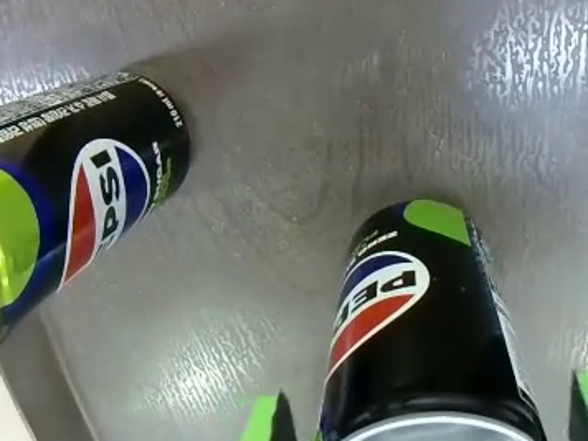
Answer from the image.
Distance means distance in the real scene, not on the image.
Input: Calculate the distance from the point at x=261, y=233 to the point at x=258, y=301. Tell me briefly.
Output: Roughly 3.0 centimeters in a straight line.
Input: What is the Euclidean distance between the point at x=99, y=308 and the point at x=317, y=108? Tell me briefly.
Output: Roughly 13.3 centimeters.
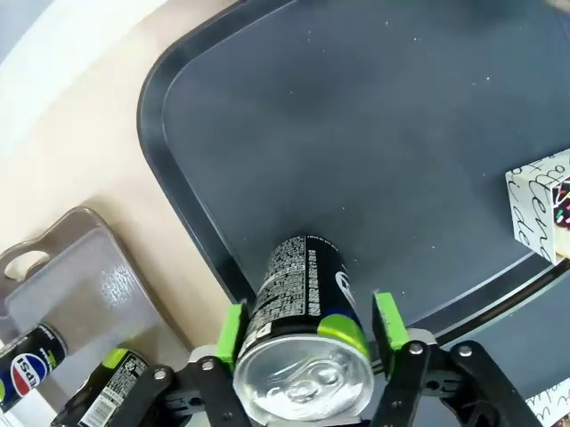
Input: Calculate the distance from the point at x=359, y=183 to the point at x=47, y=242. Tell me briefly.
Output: Roughly 25.3 centimeters in a straight line.
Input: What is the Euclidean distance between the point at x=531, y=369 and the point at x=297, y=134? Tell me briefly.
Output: Roughly 31.5 centimeters.
